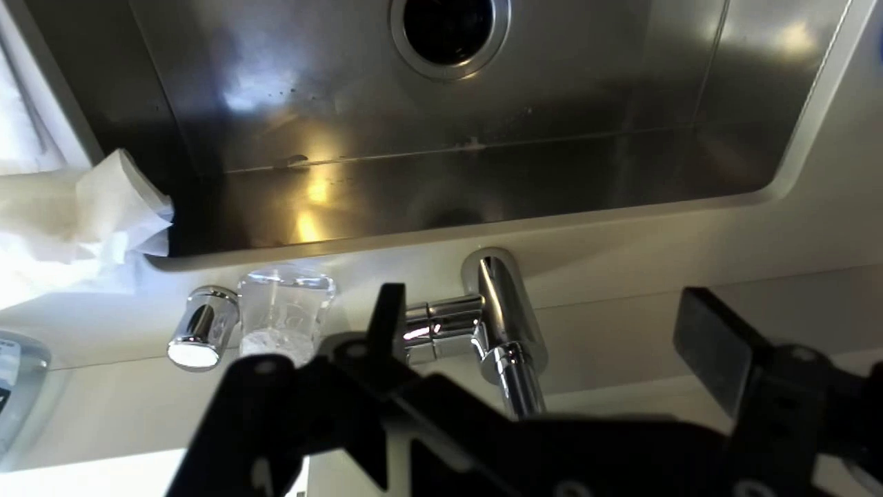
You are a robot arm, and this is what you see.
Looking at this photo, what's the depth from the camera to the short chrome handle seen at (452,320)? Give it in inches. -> 15.6 inches or so.
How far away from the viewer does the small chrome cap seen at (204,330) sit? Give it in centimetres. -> Close to 40.8 centimetres.
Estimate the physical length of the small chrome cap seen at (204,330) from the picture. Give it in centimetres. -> I'd say 7.2 centimetres.
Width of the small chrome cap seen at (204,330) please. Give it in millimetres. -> roughly 41 millimetres
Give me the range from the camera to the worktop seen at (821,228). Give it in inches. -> Estimated at 19.5 inches.
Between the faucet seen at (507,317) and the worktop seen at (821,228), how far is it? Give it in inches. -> Around 13.5 inches, point to point.
